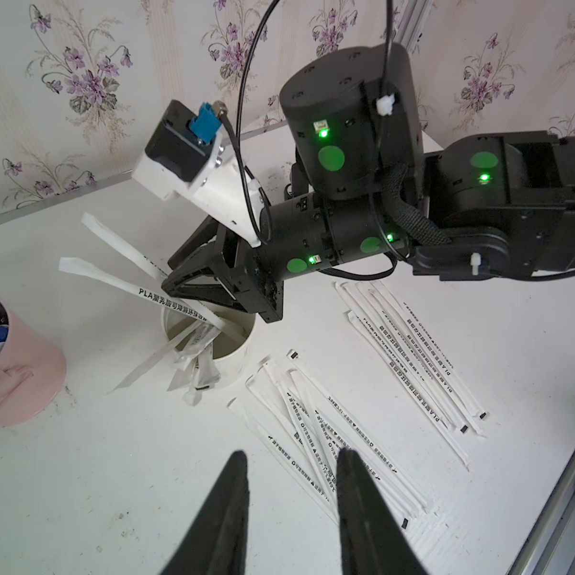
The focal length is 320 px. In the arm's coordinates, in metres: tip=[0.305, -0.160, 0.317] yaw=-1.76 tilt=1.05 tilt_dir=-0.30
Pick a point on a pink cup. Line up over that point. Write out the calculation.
Pink cup: pixel (10, 369)
Going straight down, the gripper lands at: (246, 492)
Offset right in the image ≈ -0.218 m
Offset up in the image ≈ 0.084 m
Image right, in the arm's axes = (cos(yaw), sin(yaw)) = (cos(-1.76), sin(-1.76)) = (-0.188, -0.982)
Image up, in the arm's axes = (-sin(yaw), cos(yaw)) = (0.982, -0.188)
Move = offset right × image right + offset up × image up = -0.218 × (-0.188, -0.982) + 0.084 × (0.982, -0.188) = (0.123, 0.198) m
New position = tip + move = (0.305, -0.160) + (0.123, 0.198) = (0.428, 0.038) m
Distance to move = √(0.123² + 0.198²) = 0.233 m
Already lined up (within 0.02 m)? 0.233 ≥ 0.02, so no
